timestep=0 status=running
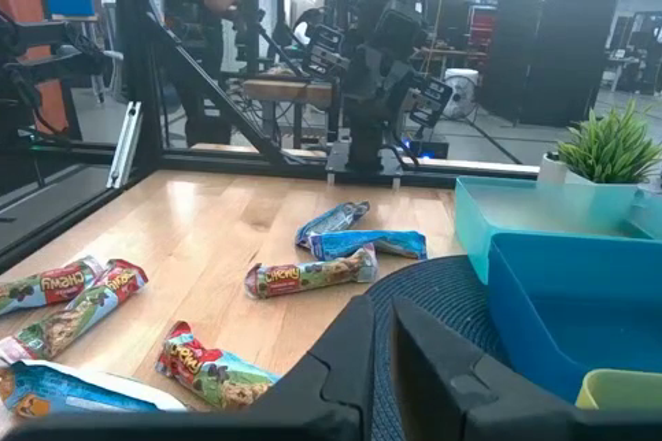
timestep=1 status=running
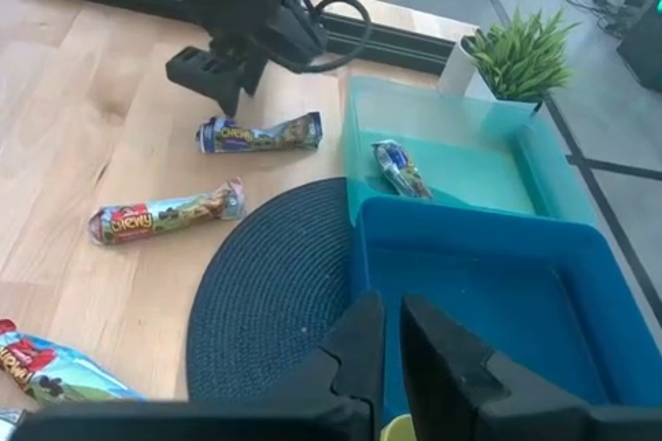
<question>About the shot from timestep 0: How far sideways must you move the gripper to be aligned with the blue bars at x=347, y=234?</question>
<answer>10mm left</answer>
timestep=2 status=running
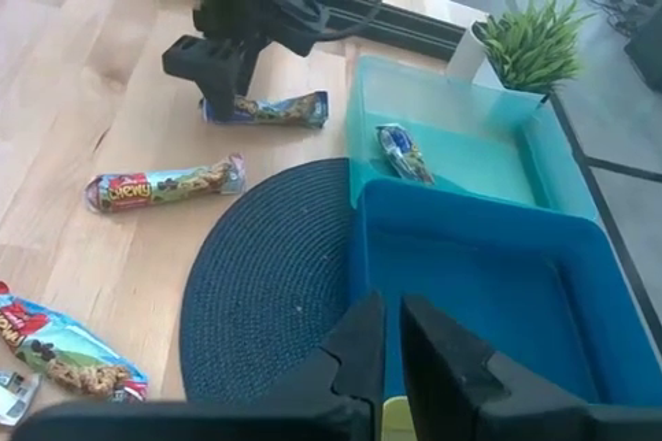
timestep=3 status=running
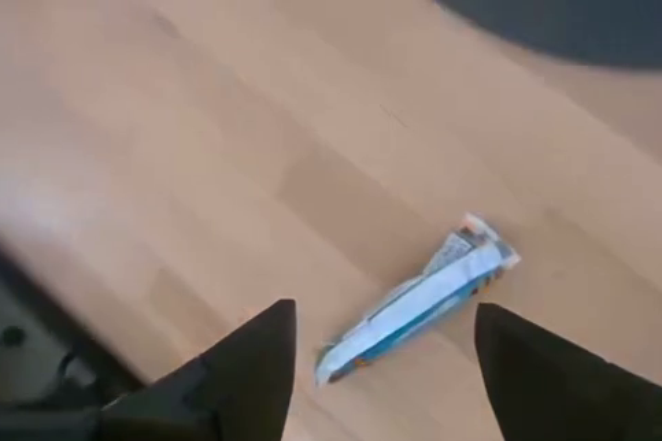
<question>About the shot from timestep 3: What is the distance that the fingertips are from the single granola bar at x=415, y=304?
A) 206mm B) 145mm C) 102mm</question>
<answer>B</answer>
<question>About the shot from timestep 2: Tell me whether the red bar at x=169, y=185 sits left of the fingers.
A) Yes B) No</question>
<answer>A</answer>
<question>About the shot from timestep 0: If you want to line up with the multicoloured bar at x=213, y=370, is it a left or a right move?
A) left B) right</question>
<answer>A</answer>
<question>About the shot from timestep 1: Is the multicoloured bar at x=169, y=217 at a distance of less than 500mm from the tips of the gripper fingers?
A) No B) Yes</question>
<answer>B</answer>
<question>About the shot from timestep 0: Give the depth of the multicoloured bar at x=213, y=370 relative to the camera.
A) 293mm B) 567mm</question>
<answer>A</answer>
